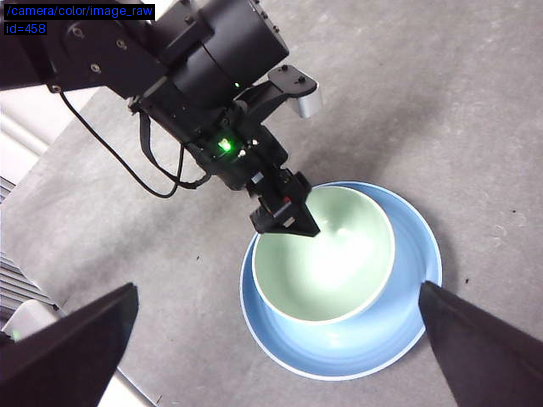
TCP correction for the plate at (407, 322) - 0.112 metres right, then 0.147 metres down
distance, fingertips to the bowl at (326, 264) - 0.279 metres
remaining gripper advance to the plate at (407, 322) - 0.170 metres
